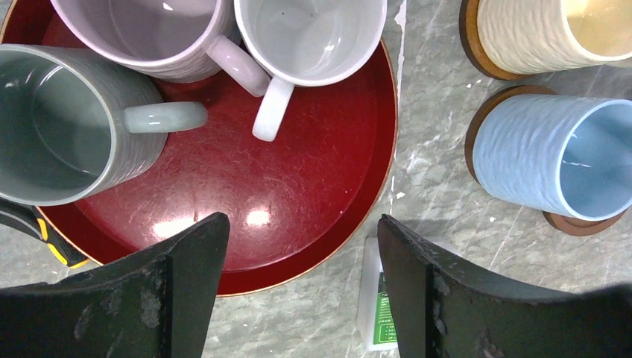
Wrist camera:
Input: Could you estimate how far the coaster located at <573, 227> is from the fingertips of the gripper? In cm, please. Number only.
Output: 35.7
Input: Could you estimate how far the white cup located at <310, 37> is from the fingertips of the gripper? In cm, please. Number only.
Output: 17.5
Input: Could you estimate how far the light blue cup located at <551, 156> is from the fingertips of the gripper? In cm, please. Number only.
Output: 19.5
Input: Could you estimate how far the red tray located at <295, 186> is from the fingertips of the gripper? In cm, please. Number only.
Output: 15.2
